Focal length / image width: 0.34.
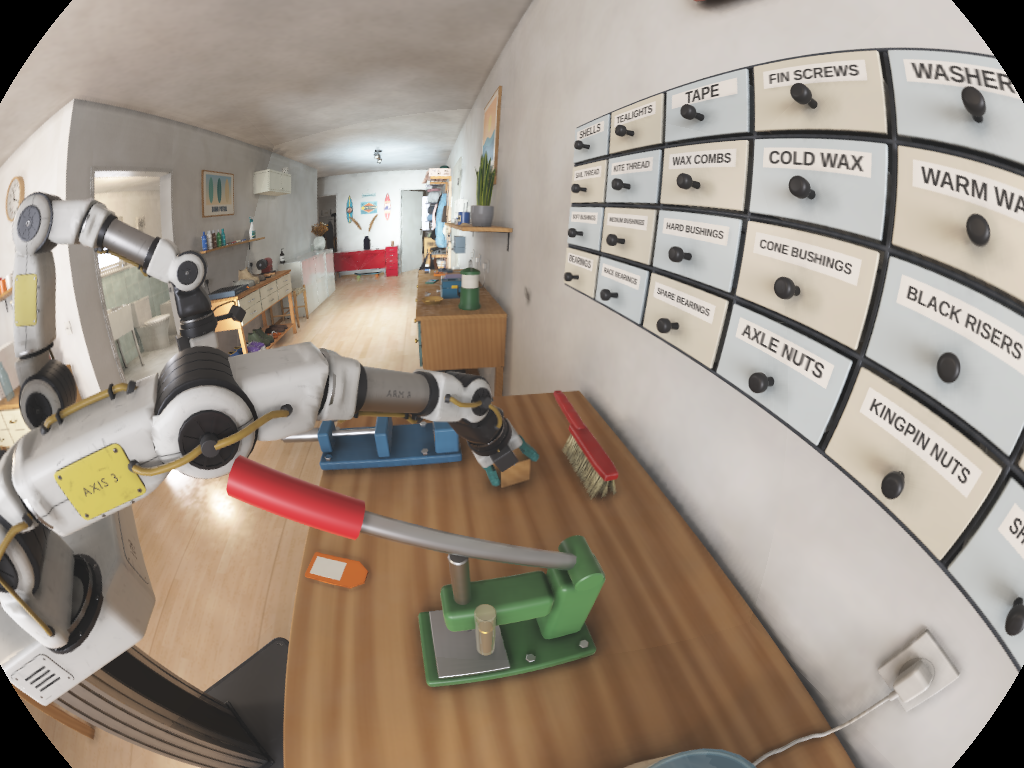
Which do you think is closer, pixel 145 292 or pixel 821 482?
pixel 821 482

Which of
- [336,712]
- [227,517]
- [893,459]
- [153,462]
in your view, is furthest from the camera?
[227,517]

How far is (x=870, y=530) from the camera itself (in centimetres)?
21.4

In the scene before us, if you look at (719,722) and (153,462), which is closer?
(153,462)

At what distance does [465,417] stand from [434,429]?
0.700ft

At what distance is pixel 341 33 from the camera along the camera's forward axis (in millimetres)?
1047

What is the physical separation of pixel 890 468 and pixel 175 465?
47.4cm

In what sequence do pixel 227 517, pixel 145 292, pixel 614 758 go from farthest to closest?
1. pixel 145 292
2. pixel 227 517
3. pixel 614 758

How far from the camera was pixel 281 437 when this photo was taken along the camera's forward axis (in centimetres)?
25.0

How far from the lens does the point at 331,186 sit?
6410mm

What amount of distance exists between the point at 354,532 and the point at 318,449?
2.113 m

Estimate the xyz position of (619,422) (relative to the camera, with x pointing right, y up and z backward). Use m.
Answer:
(0.247, -0.089, -0.781)

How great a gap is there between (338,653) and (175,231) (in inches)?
130.18

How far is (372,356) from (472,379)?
3.161m

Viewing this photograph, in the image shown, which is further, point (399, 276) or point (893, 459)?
point (399, 276)

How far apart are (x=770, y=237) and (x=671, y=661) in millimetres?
470

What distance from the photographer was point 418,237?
8076 mm

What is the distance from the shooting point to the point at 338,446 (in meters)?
0.635

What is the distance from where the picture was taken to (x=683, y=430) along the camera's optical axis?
1.846ft

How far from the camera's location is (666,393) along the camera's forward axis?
1.992 ft

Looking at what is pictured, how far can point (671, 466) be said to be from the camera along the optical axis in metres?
0.596

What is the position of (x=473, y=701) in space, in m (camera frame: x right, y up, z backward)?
(-0.042, -0.348, -0.273)

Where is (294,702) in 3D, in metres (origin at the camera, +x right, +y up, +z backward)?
(-0.246, -0.360, -0.225)
